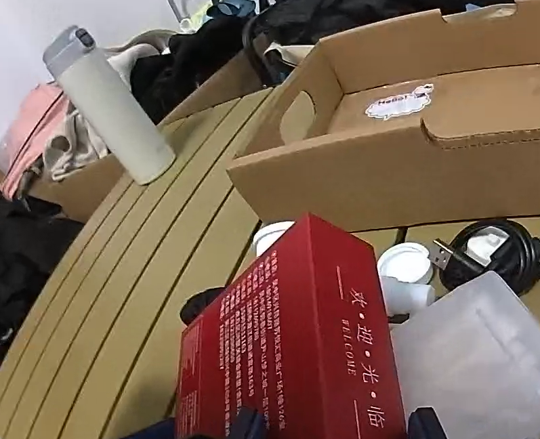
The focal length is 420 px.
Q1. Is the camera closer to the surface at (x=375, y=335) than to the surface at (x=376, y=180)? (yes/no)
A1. Yes.

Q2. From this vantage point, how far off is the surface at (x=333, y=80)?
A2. The camera is 39.8 centimetres from the surface at (x=333, y=80).

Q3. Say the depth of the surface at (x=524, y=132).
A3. Somewhere near 16.4 centimetres.

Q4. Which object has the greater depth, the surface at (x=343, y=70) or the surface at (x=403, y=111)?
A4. the surface at (x=343, y=70)

